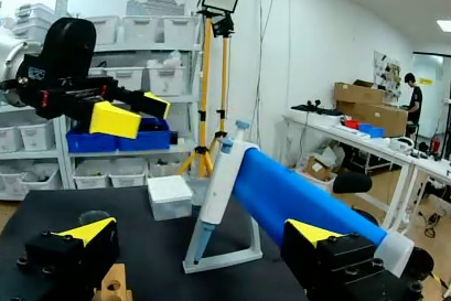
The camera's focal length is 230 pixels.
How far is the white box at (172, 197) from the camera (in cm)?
58.0
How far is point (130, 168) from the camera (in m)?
2.06
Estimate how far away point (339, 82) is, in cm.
293.7
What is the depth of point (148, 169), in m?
2.04
